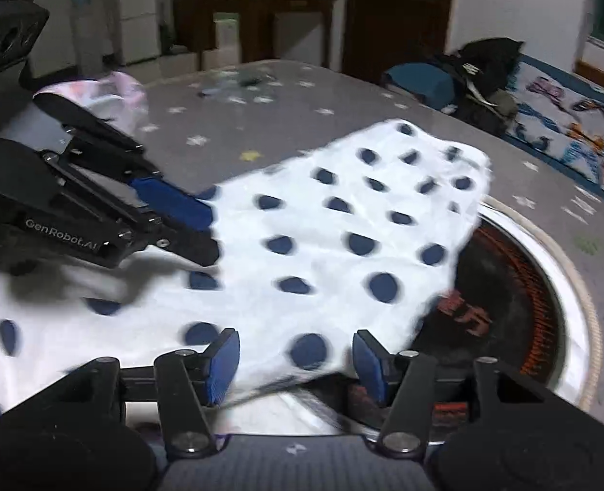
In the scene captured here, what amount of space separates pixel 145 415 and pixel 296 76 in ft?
2.022

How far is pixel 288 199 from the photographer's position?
0.922 ft

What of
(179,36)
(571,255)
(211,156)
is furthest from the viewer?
(179,36)

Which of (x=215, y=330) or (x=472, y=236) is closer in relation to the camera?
(x=215, y=330)

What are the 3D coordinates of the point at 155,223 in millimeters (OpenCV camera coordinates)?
(-73, -11, 169)

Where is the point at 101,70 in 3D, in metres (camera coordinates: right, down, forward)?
(-2.505, -2.207, 3.596)

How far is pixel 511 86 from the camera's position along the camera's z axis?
1.456 m

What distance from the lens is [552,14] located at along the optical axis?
1256 millimetres

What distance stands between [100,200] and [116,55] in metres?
4.715

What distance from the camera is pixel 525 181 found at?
0.363 metres

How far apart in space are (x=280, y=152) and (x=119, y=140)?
0.621 ft

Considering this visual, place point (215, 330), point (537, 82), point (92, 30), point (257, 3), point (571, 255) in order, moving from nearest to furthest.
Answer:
point (215, 330) < point (571, 255) < point (537, 82) < point (257, 3) < point (92, 30)

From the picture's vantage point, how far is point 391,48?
222.1 cm

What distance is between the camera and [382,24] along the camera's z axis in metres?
2.175

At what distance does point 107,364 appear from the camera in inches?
3.15

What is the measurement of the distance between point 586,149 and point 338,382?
5.609 feet

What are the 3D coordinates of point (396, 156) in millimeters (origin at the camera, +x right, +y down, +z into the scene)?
(96, -90, 347)

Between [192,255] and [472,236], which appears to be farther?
[472,236]

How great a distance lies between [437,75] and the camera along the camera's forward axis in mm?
1298

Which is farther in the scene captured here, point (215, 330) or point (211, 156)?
point (211, 156)

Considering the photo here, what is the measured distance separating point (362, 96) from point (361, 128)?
5.65 inches

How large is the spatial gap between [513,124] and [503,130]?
0.123 metres
